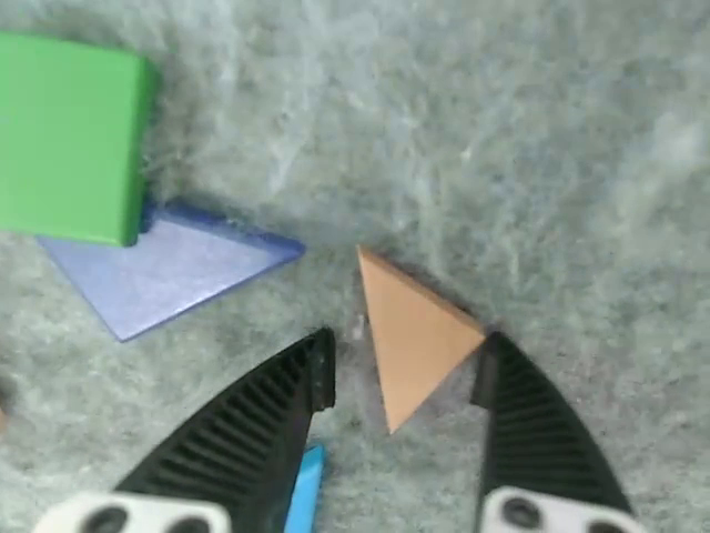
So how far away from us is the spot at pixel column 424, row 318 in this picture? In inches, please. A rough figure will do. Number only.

4

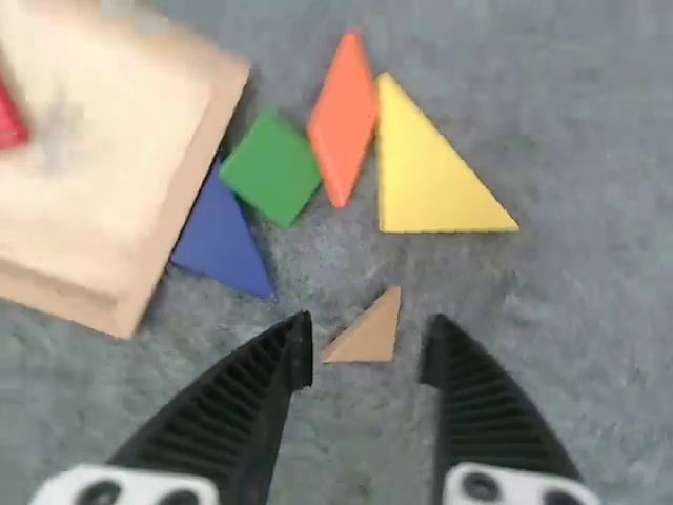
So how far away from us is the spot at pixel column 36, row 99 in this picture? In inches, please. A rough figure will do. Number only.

7

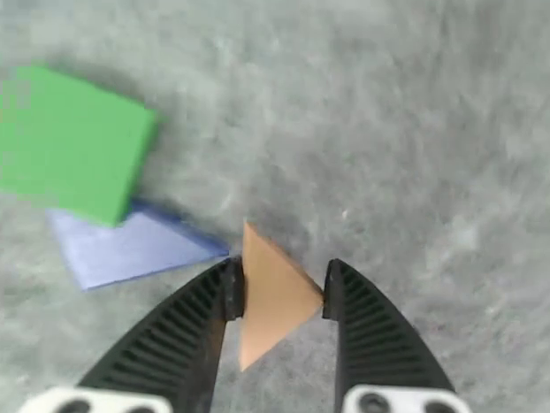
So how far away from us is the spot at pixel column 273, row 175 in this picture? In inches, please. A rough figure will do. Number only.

5

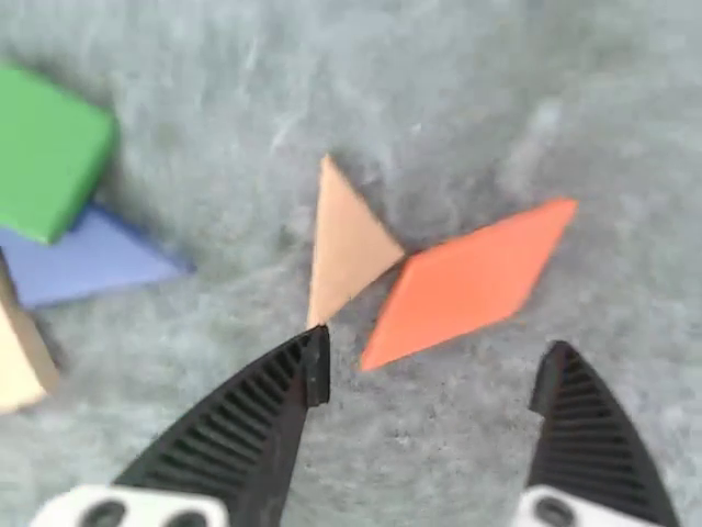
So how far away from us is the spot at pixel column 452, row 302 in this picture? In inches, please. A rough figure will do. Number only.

6

